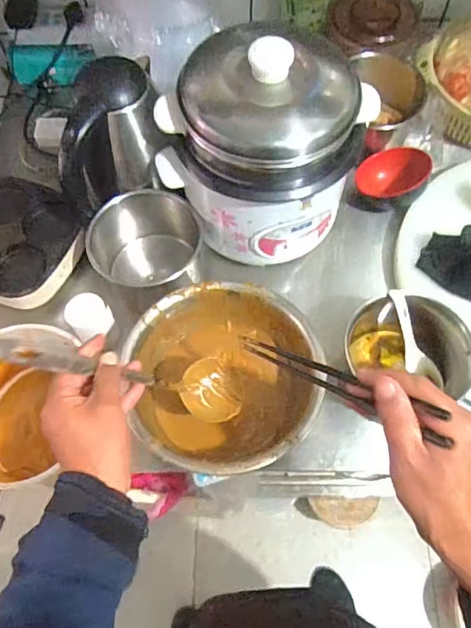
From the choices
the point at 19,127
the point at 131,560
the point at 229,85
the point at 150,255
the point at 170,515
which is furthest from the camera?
the point at 170,515

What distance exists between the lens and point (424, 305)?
0.65 meters

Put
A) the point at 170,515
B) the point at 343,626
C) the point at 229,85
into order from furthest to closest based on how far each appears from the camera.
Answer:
the point at 170,515
the point at 229,85
the point at 343,626

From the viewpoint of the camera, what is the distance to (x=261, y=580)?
4.247 ft

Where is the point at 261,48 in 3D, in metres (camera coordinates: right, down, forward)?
(0.028, -0.291, 0.552)

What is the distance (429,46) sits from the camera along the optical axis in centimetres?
82.0

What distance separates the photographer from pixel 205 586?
1270mm

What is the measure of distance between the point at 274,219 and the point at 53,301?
0.35m

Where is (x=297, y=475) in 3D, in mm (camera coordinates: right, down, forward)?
(149, 390, 1215)

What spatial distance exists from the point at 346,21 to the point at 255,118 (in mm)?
382

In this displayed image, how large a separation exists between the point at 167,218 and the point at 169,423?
0.28m

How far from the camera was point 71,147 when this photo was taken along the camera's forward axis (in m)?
0.62

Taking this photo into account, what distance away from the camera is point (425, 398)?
1.183 ft

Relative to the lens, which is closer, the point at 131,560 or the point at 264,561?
the point at 131,560

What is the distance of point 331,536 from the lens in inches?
51.61

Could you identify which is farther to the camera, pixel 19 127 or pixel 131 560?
pixel 19 127

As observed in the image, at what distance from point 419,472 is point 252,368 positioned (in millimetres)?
323

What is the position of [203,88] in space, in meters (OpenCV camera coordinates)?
(-0.038, -0.267, 0.598)

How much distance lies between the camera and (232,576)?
1.29 meters

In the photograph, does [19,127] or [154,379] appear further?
[19,127]

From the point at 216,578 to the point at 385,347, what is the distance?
2.903ft

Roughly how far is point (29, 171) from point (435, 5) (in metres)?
0.78

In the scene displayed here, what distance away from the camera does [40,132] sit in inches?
34.24
